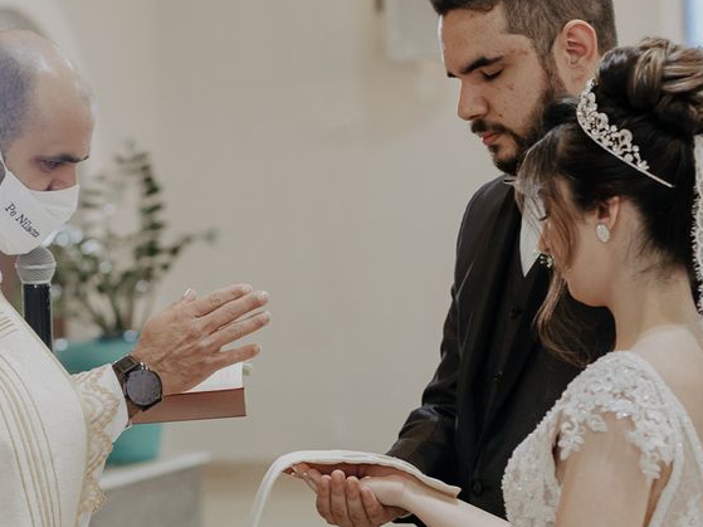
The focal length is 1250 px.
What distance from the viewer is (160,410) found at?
2.53 metres

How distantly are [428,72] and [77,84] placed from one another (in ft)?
17.8

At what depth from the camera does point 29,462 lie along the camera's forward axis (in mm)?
2187

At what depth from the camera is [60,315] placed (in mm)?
6356

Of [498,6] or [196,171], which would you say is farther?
[196,171]

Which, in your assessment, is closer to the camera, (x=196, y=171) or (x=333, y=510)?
(x=333, y=510)

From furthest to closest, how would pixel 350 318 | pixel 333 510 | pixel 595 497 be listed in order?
pixel 350 318 → pixel 333 510 → pixel 595 497

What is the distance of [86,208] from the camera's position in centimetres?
642

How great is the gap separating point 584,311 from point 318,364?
5.71 meters

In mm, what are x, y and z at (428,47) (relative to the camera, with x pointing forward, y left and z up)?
(7687, -472, 1330)

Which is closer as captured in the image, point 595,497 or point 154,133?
point 595,497

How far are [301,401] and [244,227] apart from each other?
3.96 ft

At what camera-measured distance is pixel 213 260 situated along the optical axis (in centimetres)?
827

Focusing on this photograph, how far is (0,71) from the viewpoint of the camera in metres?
2.45

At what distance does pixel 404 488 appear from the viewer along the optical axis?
2.33 meters

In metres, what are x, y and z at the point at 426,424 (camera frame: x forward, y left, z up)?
(2.69, -0.16, -0.35)

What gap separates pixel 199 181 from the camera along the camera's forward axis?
8325 millimetres

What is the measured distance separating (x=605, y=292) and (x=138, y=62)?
661cm

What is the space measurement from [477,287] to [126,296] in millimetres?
3644

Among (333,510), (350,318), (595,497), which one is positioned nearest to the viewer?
(595,497)

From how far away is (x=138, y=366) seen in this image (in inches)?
95.8

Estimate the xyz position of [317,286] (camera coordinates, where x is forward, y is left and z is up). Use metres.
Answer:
(8.03, 0.22, -0.15)

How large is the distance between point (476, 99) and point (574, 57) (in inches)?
8.6
